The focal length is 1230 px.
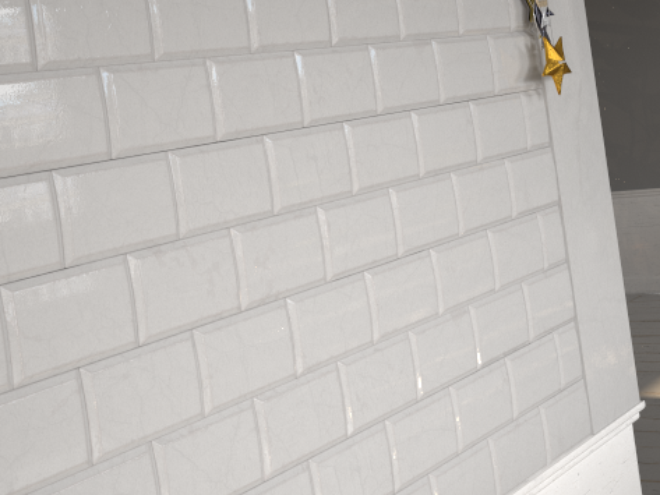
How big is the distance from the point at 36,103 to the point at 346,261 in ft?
2.02

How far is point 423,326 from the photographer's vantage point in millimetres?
2117

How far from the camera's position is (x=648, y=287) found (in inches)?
277

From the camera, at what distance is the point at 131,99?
1620 mm

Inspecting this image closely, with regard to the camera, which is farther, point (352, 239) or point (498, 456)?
point (498, 456)

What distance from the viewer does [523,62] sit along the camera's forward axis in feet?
7.91

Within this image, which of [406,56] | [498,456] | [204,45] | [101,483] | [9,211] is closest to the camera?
[9,211]

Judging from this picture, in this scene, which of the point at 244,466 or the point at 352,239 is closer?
the point at 244,466

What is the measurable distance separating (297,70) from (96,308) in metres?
0.52

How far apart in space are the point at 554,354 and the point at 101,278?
45.1 inches

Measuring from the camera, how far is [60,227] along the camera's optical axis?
1.54m

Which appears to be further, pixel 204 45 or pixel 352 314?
pixel 352 314

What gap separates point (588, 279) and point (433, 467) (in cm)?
66

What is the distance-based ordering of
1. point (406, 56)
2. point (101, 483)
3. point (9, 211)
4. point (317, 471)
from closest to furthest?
point (9, 211), point (101, 483), point (317, 471), point (406, 56)

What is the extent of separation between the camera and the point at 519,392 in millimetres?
2339

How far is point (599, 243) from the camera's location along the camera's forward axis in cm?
263

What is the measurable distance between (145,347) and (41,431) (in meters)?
0.18

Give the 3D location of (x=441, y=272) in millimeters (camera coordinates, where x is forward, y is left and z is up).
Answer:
(2155, -193, -43)

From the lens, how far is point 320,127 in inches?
75.7

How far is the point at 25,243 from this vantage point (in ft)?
4.90

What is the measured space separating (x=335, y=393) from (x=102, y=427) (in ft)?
1.47

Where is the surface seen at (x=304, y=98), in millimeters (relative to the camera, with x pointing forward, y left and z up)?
(1892, 39, 228)

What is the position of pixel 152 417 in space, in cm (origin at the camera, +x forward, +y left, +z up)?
(164, 22, -21)
